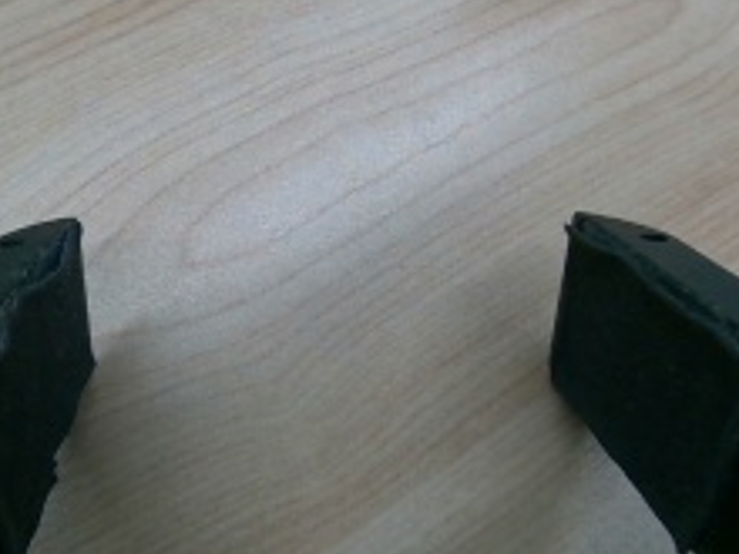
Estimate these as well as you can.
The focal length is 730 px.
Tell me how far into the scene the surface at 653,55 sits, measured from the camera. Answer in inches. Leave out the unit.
5.4
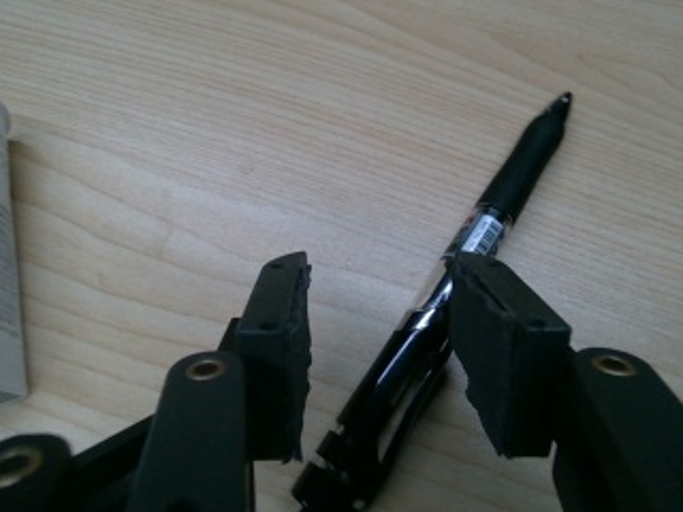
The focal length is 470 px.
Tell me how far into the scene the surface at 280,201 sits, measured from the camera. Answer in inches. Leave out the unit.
5.4
